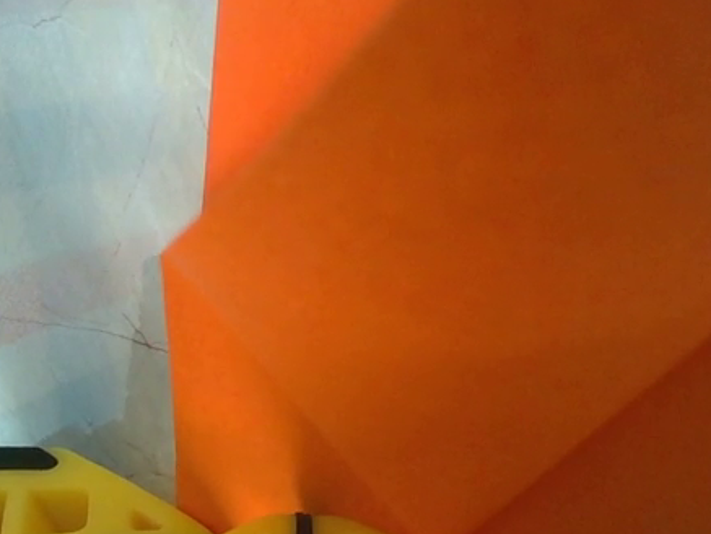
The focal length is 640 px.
viewer distance to the point at [663, 13] ... 48 mm.
viewer distance to the point at [13, 56] ... 107 mm.
viewer distance to the point at [322, 147] ... 70 mm.
viewer distance to the point at [17, 357] ... 148 mm.
viewer distance to the point at [433, 41] ... 59 mm.
viewer distance to the point at [74, 414] ... 136 mm.
